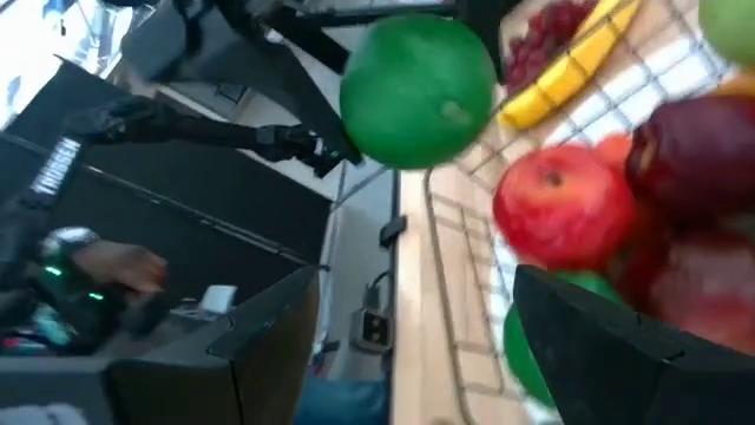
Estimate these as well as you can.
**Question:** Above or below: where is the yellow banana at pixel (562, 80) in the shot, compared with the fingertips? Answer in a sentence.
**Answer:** In the shot, the yellow banana at pixel (562, 80) is above the fingertips.

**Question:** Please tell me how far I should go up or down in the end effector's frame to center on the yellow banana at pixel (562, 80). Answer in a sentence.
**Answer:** To bring the jaws onto the yellow banana at pixel (562, 80) vertically in the wrist view, the gripper should travel 5 centimeters up.

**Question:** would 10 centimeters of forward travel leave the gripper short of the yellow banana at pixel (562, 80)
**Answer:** yep

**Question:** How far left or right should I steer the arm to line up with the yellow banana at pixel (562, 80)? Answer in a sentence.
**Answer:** To line the gripper up with the yellow banana at pixel (562, 80), it needs to move 17 centimeters to the right.

